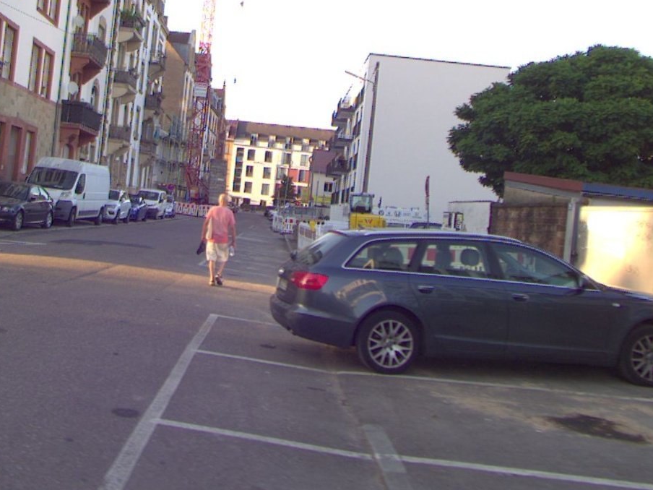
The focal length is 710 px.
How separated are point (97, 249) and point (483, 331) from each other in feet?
39.5

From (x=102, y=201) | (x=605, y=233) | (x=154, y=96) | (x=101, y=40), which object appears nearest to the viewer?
(x=605, y=233)

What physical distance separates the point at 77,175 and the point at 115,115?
20685 millimetres

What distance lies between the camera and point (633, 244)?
1398cm

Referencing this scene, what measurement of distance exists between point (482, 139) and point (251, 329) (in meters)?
15.8

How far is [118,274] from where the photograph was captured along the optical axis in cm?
1256

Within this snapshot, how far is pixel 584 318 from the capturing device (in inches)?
312

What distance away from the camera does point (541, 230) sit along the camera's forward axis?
17428mm

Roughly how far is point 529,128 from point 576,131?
122cm

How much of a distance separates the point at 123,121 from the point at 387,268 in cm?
4349

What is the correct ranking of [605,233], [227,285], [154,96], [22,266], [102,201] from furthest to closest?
[154,96], [102,201], [605,233], [227,285], [22,266]

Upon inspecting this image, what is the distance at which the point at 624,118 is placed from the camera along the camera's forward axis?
67.5 ft

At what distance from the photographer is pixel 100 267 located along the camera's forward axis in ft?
43.6

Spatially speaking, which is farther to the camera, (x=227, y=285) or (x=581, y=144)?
(x=581, y=144)

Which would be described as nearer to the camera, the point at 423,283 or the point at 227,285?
the point at 423,283

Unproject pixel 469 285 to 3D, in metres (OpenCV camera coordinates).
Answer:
(1.41, 0.39, 7.64)

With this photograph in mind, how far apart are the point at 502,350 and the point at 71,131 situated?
30526mm

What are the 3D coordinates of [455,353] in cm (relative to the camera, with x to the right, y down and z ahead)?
(127, 105, 765)

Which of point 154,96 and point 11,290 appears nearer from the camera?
point 11,290

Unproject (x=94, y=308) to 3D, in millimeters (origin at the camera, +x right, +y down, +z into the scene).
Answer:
(-2931, 783, 8720)

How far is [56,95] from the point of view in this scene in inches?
1300

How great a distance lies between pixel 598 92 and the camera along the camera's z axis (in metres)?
21.2

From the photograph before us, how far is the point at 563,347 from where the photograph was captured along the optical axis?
7.89m
